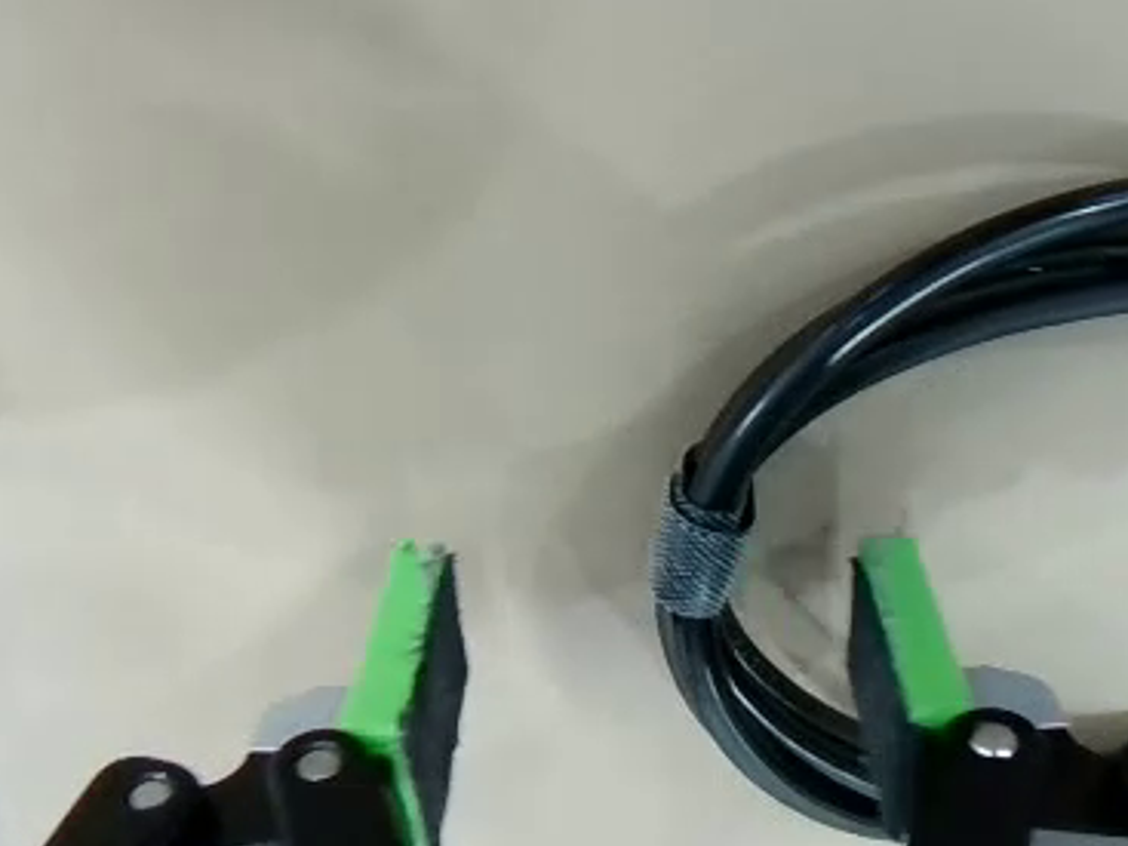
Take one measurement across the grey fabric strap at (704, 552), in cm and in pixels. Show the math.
Physical size ≈ 1.1 cm
Edge pixels: (655, 538), (737, 562)
Apparent size = sqrt((737 - 655)^2 + (562 - 538)^2) = 85 px
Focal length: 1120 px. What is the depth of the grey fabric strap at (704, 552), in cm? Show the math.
Depth = focal length * physical size / apparent size = 1120 * 1.1 / 85 = 14.5 cm
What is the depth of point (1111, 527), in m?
0.157
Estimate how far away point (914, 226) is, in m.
0.143
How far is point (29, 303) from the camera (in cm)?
14.7
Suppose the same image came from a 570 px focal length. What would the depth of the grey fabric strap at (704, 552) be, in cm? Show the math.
Depth = focal length * physical size / apparent size = 570 * 1.1 / 85 = 7.4 cm
